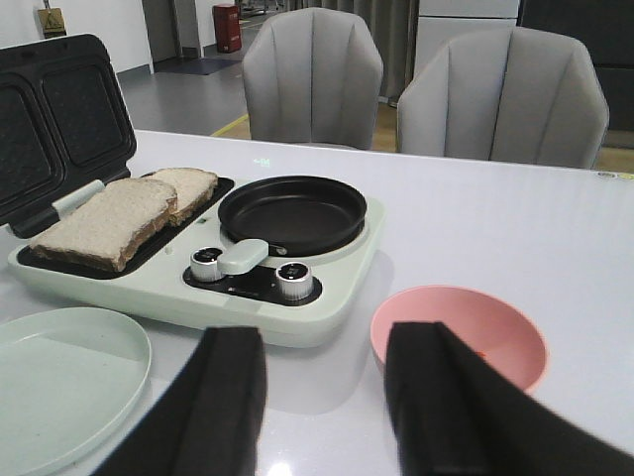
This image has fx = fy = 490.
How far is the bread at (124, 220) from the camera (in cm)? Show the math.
Real span ≈ 13.2 cm
Opposite edges: (68, 261), (172, 186)
Span in pixels = sqrt((172 - 68)^2 + (261 - 186)^2) = 128 px
Depth = focal length * real span / span in pixels = 490 * 13.2 / 128 = 50.5 cm
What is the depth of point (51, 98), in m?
0.559
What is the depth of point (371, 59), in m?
1.630
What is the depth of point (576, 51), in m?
1.141
